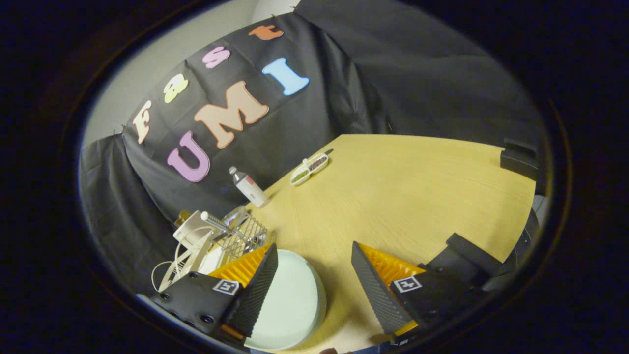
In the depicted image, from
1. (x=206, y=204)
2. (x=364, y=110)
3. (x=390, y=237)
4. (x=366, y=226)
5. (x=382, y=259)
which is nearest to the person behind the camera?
(x=382, y=259)

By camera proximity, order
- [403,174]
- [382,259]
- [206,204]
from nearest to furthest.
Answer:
[382,259]
[403,174]
[206,204]

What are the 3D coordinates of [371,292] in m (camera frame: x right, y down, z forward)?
(0.035, 0.084, 0.080)

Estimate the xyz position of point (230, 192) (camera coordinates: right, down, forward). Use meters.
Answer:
(-0.561, 0.069, 0.919)

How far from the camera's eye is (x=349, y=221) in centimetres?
23.1

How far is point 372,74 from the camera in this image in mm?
661

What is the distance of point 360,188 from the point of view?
300mm

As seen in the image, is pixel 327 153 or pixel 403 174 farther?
pixel 327 153

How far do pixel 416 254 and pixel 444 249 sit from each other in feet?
0.10

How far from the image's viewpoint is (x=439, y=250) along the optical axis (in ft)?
0.34

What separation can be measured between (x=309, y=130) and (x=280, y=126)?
0.543 ft

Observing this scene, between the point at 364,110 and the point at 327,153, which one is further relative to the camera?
the point at 364,110

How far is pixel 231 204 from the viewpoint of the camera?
0.95 meters

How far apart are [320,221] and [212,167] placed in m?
0.90

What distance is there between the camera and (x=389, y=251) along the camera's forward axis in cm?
14.3

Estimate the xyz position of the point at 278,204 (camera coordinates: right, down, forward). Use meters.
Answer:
(-0.120, 0.073, 0.470)

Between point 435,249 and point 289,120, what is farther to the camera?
point 289,120

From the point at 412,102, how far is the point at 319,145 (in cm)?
57.0

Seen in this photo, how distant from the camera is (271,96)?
75.9cm

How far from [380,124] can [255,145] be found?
0.72 meters

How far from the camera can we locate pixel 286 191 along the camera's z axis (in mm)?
546

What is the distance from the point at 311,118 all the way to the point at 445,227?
0.83m

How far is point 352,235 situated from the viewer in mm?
199
